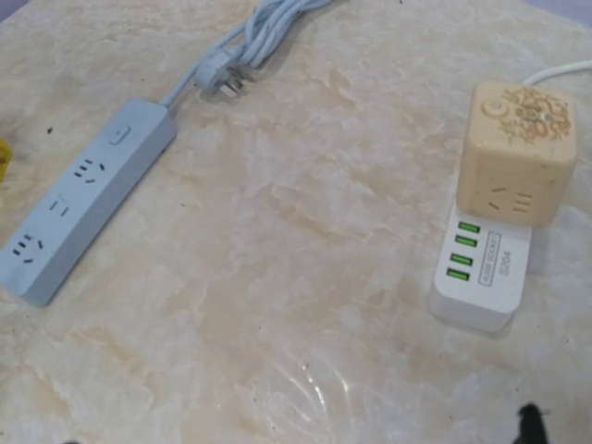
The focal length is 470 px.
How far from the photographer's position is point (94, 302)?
0.981ft

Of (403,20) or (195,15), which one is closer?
(403,20)

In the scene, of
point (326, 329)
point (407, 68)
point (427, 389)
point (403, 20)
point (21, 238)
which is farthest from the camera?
point (403, 20)

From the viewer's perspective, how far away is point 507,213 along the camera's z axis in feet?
0.808

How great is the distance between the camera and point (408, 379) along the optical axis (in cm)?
25.2

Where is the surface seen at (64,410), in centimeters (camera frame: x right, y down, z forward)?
(-14.0, 11.6, 26.2)

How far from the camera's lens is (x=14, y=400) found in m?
0.268

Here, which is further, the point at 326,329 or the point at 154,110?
the point at 154,110

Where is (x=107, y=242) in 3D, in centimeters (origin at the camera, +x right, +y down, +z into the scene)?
(-13.0, 1.5, 32.3)

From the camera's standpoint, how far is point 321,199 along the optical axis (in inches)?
12.63

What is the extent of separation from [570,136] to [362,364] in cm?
16.4

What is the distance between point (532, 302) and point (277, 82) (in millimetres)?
259

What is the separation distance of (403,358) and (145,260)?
178 millimetres

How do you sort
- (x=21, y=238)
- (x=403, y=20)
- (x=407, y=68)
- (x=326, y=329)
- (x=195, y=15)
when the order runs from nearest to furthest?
(x=326, y=329) < (x=21, y=238) < (x=407, y=68) < (x=403, y=20) < (x=195, y=15)

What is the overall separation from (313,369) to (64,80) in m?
0.365

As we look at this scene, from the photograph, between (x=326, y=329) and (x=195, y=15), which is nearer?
(x=326, y=329)

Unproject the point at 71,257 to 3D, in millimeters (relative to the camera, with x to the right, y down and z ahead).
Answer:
(-151, 24, 307)

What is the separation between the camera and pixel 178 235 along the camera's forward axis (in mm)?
319

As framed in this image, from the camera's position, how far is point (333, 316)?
277 millimetres

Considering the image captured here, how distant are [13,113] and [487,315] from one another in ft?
1.457

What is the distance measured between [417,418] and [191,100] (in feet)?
0.979

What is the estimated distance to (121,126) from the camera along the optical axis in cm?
34.3

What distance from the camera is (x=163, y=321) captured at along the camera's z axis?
287 mm
